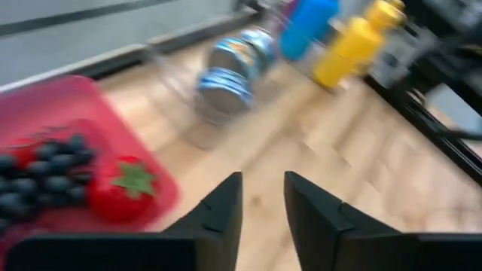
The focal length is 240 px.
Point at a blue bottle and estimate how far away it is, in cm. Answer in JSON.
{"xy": [306, 28], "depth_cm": 48.1}
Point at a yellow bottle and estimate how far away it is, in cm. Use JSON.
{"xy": [352, 50], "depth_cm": 46.9}
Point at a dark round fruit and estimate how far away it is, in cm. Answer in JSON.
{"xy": [57, 183], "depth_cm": 22.8}
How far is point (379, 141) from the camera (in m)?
0.528
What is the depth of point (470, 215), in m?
0.516
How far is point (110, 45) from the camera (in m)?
0.406
